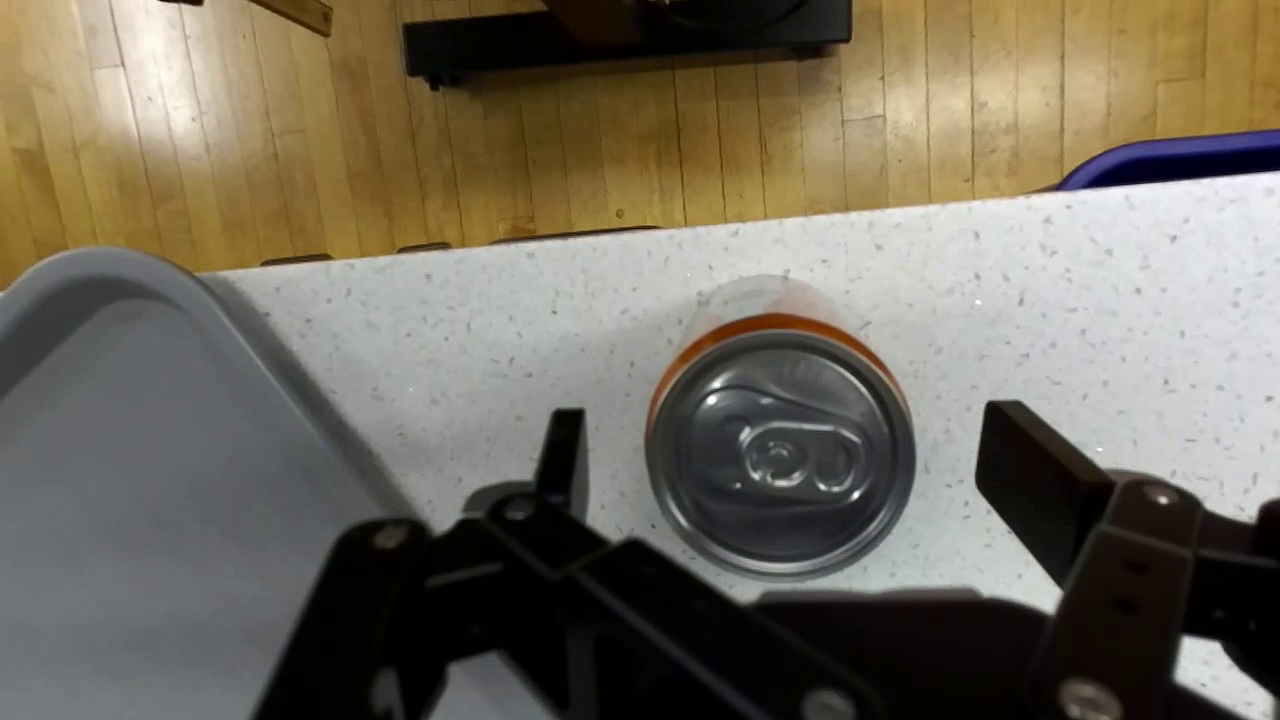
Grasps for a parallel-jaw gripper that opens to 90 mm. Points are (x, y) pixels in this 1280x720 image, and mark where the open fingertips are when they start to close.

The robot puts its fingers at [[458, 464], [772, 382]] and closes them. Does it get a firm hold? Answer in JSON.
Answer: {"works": false, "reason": "finger_hits_object"}

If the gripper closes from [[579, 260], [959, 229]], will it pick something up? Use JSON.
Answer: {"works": false, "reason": "slips"}

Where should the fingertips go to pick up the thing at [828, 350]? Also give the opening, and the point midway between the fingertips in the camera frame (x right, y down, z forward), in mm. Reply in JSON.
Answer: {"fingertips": [[615, 434], [936, 395]], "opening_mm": 77, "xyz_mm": [30, 16, 177]}

